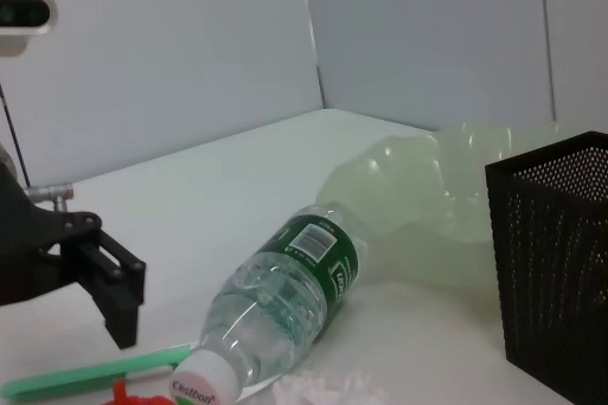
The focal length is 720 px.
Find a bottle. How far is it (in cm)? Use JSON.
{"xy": [268, 315], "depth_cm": 39.1}
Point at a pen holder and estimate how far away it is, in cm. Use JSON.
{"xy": [576, 200], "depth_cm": 30.7}
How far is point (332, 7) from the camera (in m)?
0.920
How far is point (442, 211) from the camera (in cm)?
57.1
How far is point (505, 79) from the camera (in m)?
0.688
